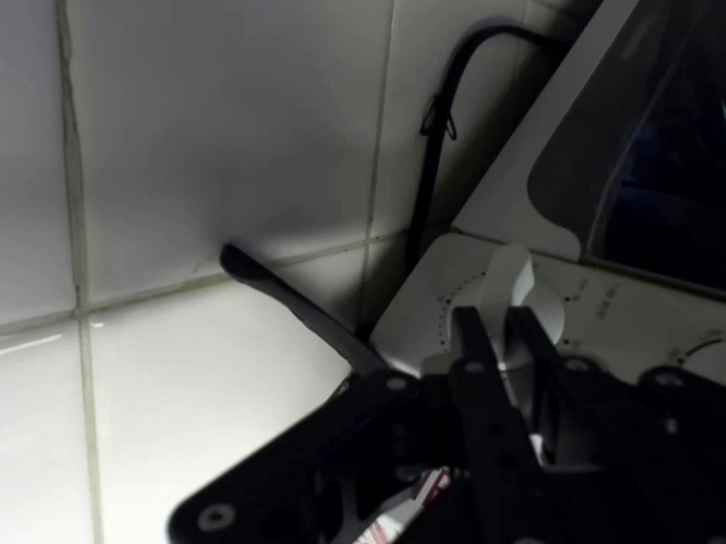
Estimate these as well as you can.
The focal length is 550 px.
<question>Compute the depth of the surface at (255, 180) in camera coordinates.</question>
<answer>16.9 centimeters or so.</answer>
<question>the surface at (370, 183) vs the surface at (311, 100), which is further away</question>
<answer>The surface at (370, 183) is further.</answer>
<question>What's the straight distance from the surface at (103, 153) over to the surface at (255, 180)?</question>
<answer>Roughly 4.6 centimeters in a straight line.</answer>
<question>Which of the surface at (103, 153) and the surface at (279, 268) is at the greater distance from the camera?</question>
<answer>It would be the surface at (279, 268).</answer>
<question>What distance separates the surface at (47, 154) from the camera?</question>
<answer>Close to 12.4 centimeters.</answer>
<question>the depth at the surface at (648, 49)?</question>
<answer>It's 28.5 centimeters away.</answer>
